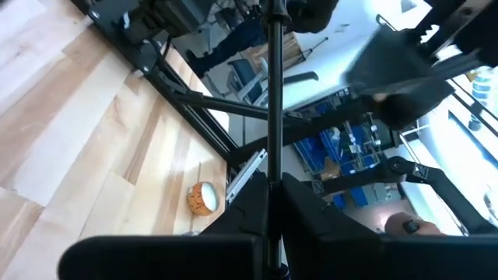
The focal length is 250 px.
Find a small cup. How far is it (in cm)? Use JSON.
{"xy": [203, 197], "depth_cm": 44.4}
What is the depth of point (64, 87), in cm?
32.3
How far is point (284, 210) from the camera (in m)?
0.087
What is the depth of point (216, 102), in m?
0.544
